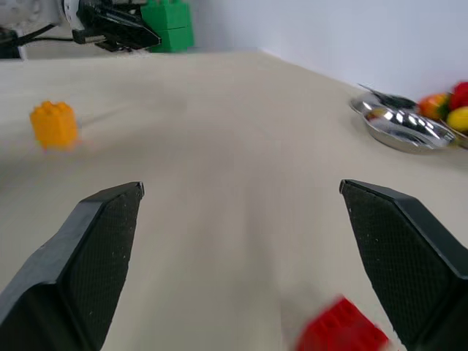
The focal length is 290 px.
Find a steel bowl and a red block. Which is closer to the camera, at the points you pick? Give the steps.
Steel bowl: at (402, 129), depth ≈ 50.7 cm
Red block: at (341, 328), depth ≈ 14.6 cm
Compare the depths: 14.6 < 50.7
Closer to the camera: red block
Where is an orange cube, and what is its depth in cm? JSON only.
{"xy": [53, 120], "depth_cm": 32.6}
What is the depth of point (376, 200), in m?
0.08
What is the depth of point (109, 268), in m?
0.07
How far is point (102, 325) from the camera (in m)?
0.07
